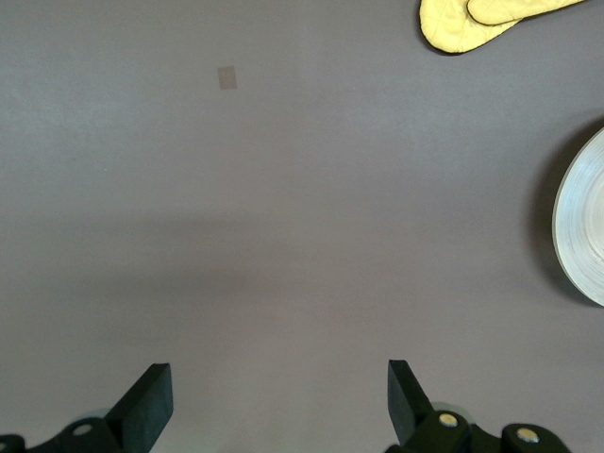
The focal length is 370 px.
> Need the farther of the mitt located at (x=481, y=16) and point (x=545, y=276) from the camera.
point (x=545, y=276)
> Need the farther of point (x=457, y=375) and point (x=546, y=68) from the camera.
point (x=457, y=375)
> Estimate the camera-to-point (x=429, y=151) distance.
52.0 cm
